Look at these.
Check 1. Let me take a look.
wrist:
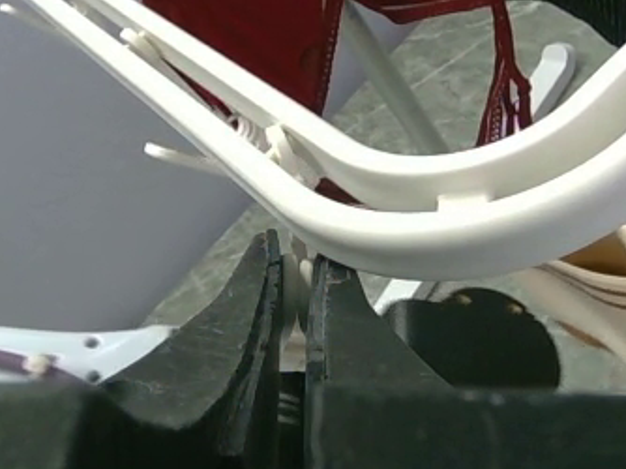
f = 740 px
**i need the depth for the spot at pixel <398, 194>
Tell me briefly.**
Roughly 139 mm.

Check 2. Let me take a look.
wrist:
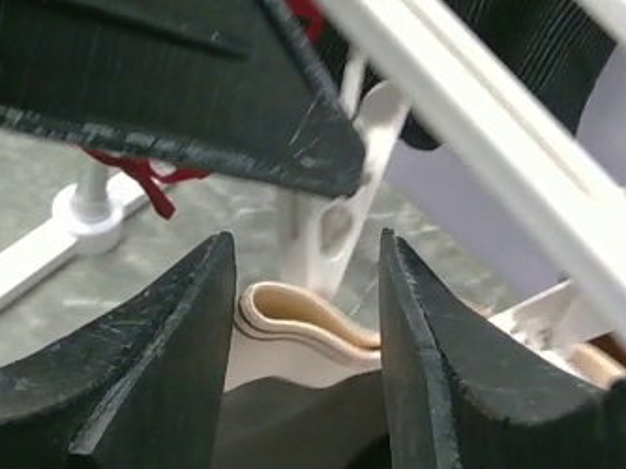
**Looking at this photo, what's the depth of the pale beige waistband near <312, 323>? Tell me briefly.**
I'd estimate 165 mm.

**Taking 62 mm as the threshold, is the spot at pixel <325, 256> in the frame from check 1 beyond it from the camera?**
yes

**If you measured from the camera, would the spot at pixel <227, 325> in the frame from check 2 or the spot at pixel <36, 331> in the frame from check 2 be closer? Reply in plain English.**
Closer: the spot at pixel <227, 325> in the frame from check 2

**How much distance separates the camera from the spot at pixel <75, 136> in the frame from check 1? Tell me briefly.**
About 770 mm from the camera.

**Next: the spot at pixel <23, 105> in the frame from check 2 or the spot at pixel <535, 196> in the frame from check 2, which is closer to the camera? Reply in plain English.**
The spot at pixel <23, 105> in the frame from check 2, I think.

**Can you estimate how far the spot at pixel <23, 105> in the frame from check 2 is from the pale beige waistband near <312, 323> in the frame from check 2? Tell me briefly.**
approx 75 mm

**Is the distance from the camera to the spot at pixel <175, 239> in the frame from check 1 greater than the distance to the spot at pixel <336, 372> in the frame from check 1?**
yes

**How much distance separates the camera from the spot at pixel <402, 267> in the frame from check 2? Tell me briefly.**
122 mm from the camera.

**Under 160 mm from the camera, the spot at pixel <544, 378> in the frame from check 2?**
yes

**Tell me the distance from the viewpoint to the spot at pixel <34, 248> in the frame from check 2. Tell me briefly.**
About 574 mm from the camera.

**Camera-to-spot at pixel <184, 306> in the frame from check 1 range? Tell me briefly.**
Close to 856 mm.

